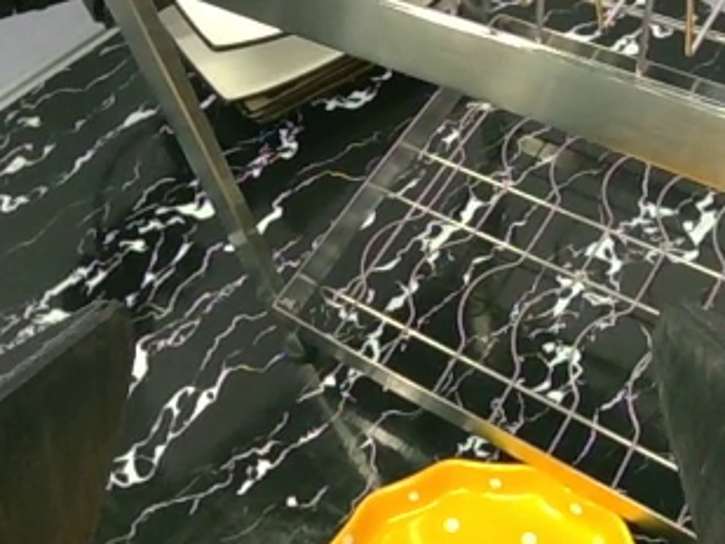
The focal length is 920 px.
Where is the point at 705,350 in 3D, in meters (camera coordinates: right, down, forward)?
(0.047, 0.011, 0.125)

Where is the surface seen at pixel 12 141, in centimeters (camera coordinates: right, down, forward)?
(-30.5, -11.5, 80.8)

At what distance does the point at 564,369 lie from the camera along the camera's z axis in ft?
1.939

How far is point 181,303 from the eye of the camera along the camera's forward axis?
679 millimetres

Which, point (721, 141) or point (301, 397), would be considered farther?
point (301, 397)

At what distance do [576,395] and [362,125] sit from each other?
28.5 cm

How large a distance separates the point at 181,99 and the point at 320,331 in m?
0.235

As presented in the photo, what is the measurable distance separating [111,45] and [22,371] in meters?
0.798

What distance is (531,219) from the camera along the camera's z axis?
25.88 inches

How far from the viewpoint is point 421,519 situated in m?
0.537

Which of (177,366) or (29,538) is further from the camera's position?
(177,366)

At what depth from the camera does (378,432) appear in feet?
1.952

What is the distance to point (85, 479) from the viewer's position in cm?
13.2

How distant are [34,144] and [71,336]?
72.7 cm

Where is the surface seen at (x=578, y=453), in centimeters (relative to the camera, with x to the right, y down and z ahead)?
(13.1, 10.9, 56.0)

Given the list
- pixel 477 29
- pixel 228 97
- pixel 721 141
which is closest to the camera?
pixel 721 141

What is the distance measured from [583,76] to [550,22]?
54.7 centimetres

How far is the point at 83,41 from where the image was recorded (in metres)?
0.866

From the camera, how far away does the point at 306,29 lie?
0.304m

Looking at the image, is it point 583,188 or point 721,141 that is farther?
point 583,188

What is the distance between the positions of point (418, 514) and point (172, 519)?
0.162 metres

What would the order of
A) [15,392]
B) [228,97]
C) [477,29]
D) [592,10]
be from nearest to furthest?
[15,392] → [477,29] → [228,97] → [592,10]

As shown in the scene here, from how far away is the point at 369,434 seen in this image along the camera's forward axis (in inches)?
23.47
